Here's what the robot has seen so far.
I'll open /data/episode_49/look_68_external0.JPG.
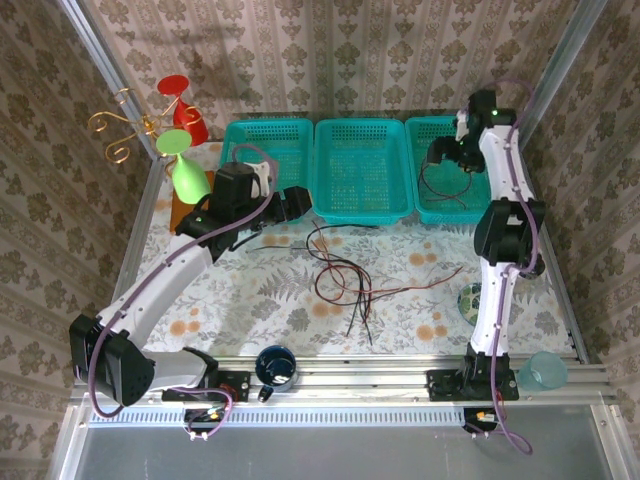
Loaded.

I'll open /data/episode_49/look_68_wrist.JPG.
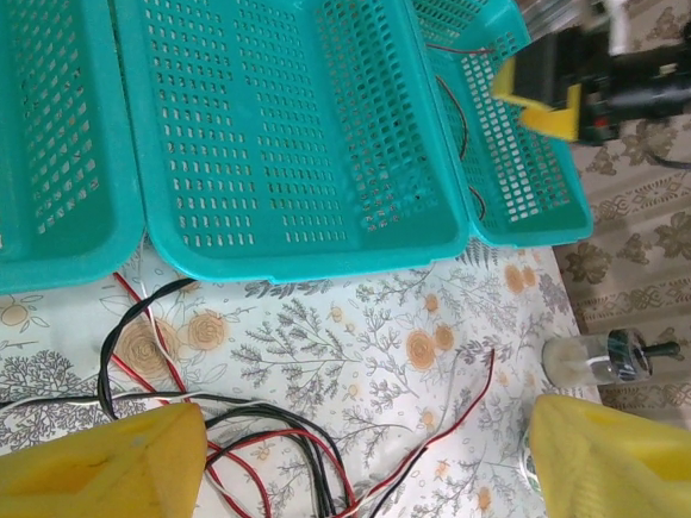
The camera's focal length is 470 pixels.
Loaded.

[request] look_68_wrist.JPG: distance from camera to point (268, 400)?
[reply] about 35.3 cm
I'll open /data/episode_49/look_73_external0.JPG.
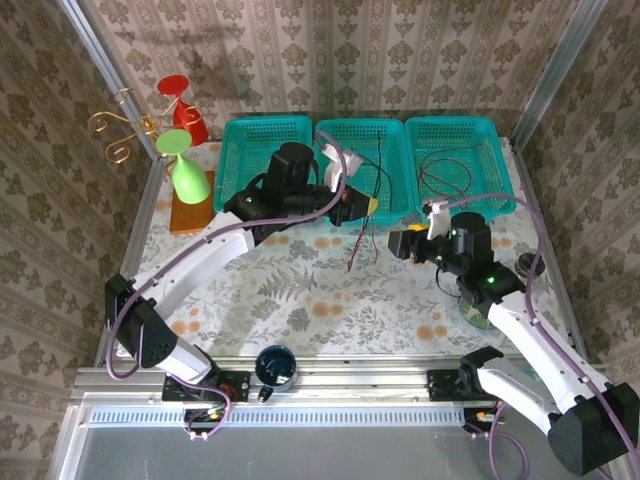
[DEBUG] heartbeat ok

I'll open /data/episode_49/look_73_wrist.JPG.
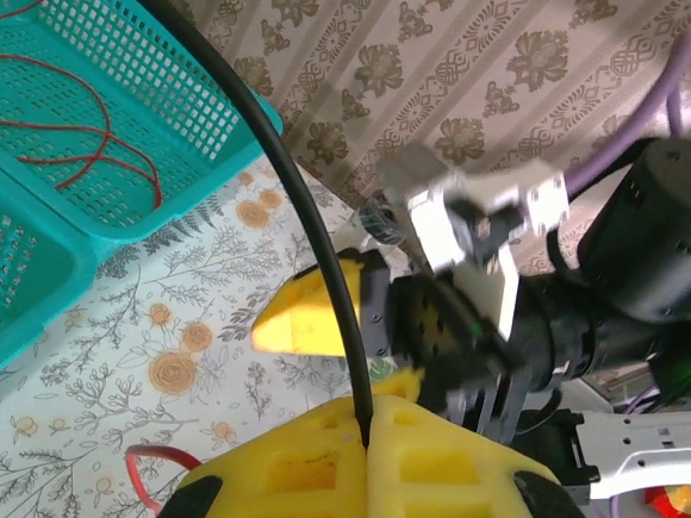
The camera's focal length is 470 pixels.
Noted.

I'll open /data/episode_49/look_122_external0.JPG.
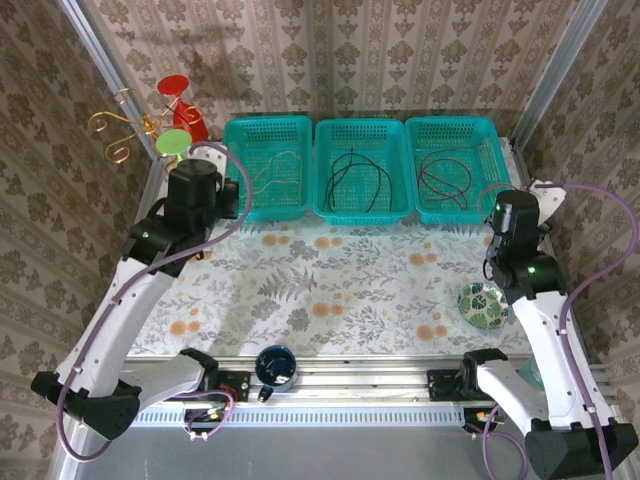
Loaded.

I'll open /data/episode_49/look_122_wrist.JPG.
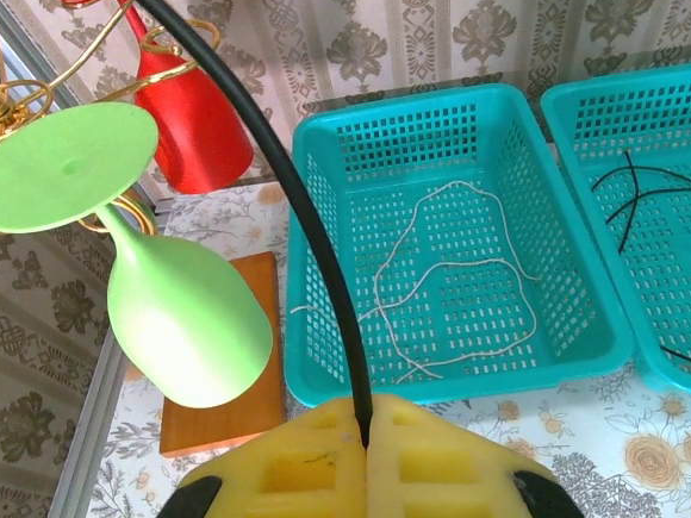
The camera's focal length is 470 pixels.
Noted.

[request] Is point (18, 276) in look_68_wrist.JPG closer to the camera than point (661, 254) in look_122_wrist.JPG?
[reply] yes
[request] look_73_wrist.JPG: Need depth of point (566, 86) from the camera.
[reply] about 52.4 cm
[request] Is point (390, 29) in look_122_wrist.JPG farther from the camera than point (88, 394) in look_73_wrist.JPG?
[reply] yes
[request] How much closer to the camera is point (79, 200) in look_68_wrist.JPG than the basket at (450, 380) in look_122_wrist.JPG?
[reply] 9.3 cm
